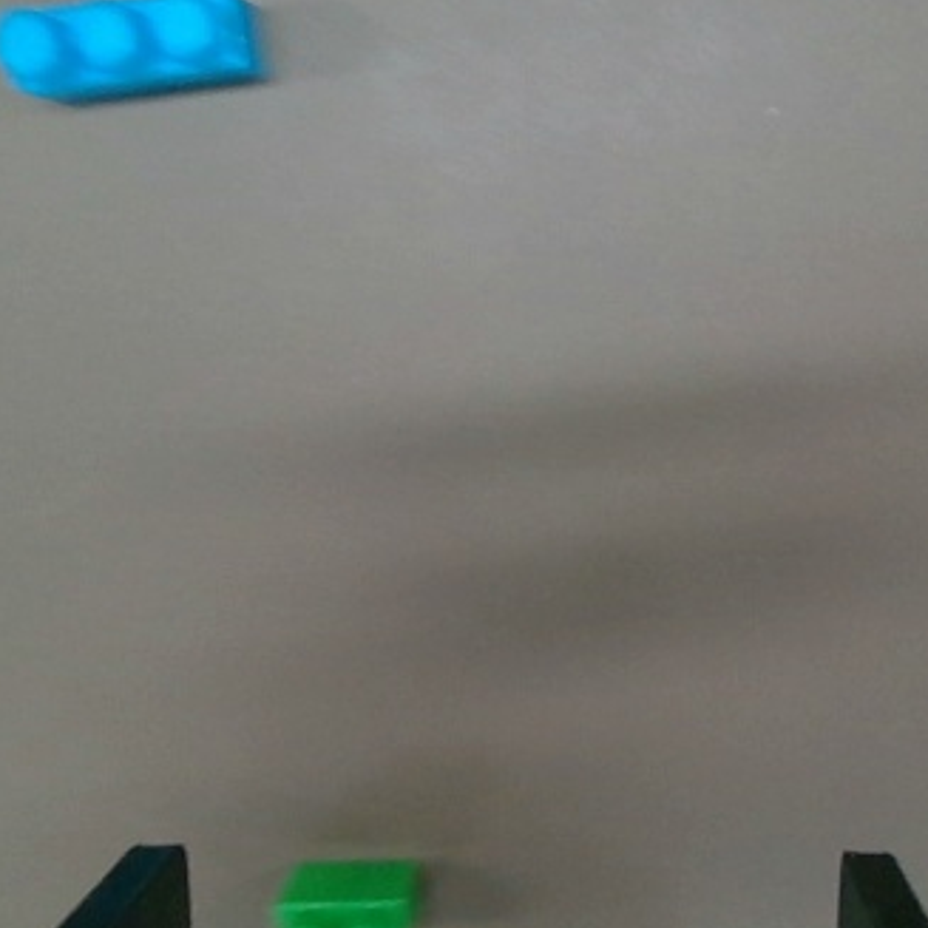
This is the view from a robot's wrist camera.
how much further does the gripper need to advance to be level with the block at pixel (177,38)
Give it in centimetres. approx. 29.3 centimetres
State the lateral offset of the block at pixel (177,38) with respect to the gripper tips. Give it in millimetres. 155 millimetres left
